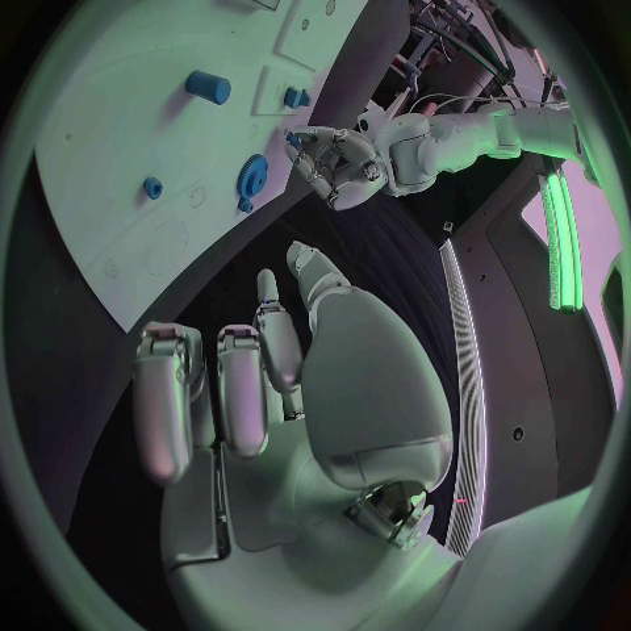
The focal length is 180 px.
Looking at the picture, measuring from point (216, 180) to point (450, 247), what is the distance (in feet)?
12.188

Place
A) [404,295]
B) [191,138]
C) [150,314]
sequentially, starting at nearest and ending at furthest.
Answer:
[191,138]
[150,314]
[404,295]

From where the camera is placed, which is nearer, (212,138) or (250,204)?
(212,138)

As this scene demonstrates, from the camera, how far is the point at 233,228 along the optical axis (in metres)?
0.307

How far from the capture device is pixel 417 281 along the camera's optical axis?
158.4 cm

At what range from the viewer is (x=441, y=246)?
2.769 m

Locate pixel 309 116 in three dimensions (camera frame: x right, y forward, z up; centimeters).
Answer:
(-0.1, 25.5, 30.0)

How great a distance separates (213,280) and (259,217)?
0.156 m

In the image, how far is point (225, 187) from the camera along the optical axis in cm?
20.4

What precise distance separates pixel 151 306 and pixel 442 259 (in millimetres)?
3653

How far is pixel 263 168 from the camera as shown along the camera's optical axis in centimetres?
23.6

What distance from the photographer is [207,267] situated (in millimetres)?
295

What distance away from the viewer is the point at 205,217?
205mm

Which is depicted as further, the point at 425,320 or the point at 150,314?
the point at 425,320

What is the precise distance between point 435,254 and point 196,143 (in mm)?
3330

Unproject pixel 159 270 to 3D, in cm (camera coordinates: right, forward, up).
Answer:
(-18.9, 17.2, 4.4)

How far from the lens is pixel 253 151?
0.206 m

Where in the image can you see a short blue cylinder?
[208, 88]
